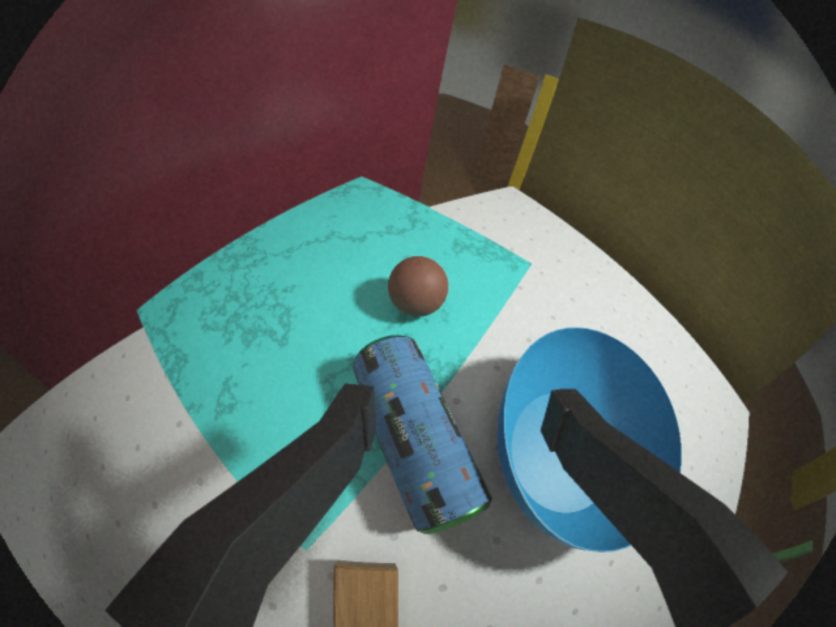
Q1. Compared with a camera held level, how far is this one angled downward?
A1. Roughly 51°.

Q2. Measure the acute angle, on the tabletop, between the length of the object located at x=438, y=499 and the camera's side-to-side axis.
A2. Roughly 67°.

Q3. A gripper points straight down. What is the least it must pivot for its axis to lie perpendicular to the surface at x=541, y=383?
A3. Roughly 49°.

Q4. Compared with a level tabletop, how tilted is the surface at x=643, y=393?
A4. Roughly 69°.

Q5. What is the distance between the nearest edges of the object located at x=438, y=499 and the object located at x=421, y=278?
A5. Roughly 3.6 cm.

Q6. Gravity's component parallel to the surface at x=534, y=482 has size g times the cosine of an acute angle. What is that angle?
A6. Roughly 90°.

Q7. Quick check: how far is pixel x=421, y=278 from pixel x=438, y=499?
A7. Roughly 16.8 cm.

